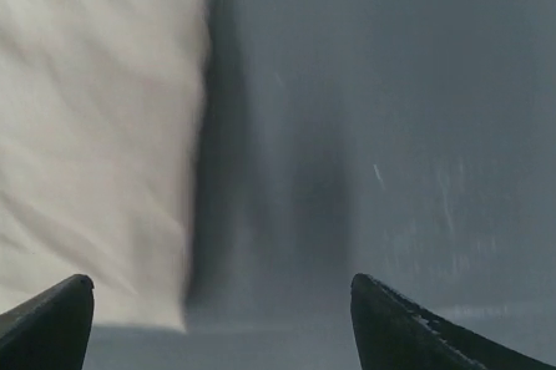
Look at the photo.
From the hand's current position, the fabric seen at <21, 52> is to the left.
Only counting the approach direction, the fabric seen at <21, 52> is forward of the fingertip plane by 81 millimeters.
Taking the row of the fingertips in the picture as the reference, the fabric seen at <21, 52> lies above it.
